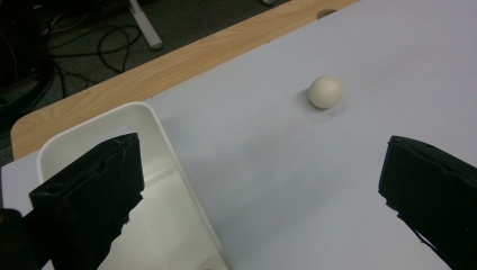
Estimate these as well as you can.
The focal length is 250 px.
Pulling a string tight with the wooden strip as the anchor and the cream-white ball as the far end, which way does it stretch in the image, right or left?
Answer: right
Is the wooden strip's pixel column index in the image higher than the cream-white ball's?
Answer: no
